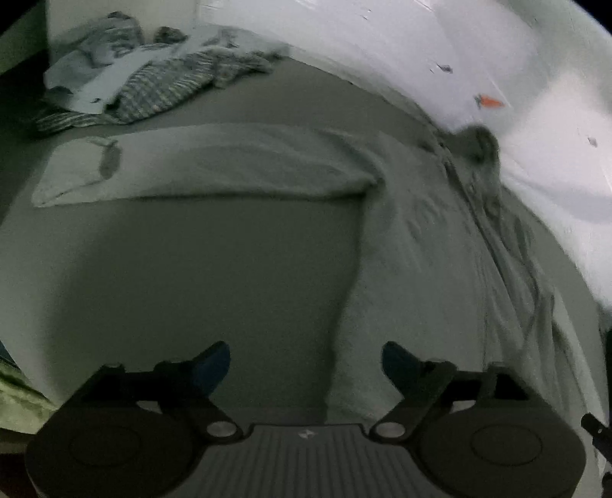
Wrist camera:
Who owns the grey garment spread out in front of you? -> I can't tell from the photo who owns the grey garment.
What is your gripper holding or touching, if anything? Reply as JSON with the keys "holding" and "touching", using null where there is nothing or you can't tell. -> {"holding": null, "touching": null}
Tell me the distance between the camera and the hoodie at pixel (421, 238). No need to be exact. -> Around 342 millimetres
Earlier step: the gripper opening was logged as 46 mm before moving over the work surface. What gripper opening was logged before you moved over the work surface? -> The logged gripper opening was 46 mm.
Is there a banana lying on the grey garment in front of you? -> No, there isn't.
